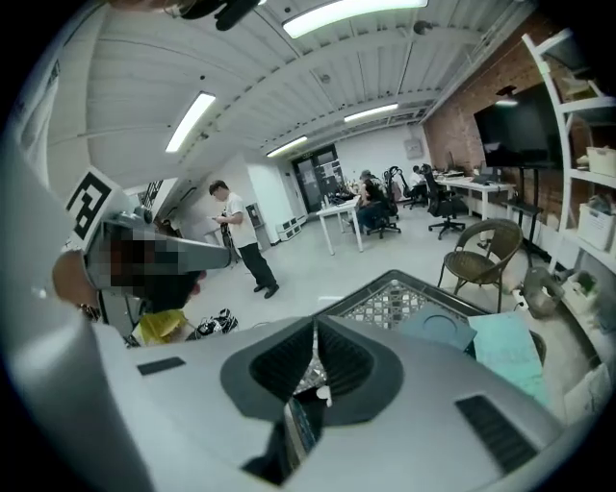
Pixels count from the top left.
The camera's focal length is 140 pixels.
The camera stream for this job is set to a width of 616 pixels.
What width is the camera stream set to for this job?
The camera stream is set to a width of 616 pixels.
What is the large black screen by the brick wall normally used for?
Showing videos or presentations
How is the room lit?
Brightly, by ceiling strip lights
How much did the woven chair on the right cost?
The photo can't tell us what the chair cost.
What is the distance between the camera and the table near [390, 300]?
0.47 m
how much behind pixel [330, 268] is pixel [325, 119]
0.96 m
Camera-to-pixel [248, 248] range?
1.65 m
